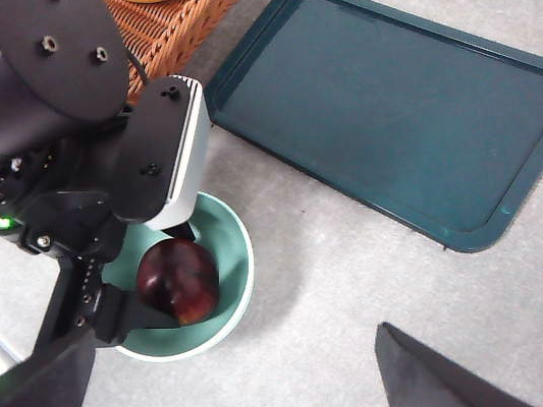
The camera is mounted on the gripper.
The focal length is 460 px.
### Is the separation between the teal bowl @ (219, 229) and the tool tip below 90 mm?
no

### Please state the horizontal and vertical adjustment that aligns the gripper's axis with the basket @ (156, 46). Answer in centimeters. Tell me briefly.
Go 6.4 cm left and 7.5 cm up.

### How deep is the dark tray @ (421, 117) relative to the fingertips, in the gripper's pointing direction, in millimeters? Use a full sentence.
The fingertips would draw level with the dark tray @ (421, 117) after a forward move of 260 mm.

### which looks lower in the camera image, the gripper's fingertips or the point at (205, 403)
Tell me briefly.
In the camera image, the point at (205, 403) appears lower than the gripper's fingertips.

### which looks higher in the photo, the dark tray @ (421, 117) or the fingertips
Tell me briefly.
The dark tray @ (421, 117) is higher in the photo.

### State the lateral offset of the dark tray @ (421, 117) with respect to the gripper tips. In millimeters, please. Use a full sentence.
Lining my fingers up with the dark tray @ (421, 117) takes a sideways move of 143 mm right.

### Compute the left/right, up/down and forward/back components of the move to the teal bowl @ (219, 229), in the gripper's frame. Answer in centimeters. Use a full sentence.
Move the gripper 1.2 cm left, 5.3 cm down and 21.6 cm forward.

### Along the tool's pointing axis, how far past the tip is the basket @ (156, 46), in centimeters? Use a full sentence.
The fingertips would draw level with the basket @ (156, 46) after a forward move of 29.8 cm.

